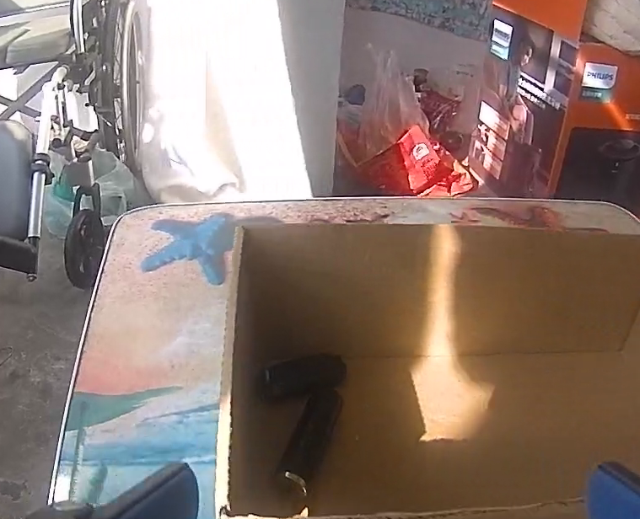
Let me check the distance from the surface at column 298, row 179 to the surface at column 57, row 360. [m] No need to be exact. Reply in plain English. 0.6 metres
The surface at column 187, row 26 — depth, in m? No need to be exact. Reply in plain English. Maybe 1.3 metres.
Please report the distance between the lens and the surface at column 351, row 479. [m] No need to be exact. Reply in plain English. It's roughly 0.4 metres from the lens.
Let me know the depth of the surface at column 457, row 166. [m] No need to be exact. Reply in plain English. Around 1.8 metres.
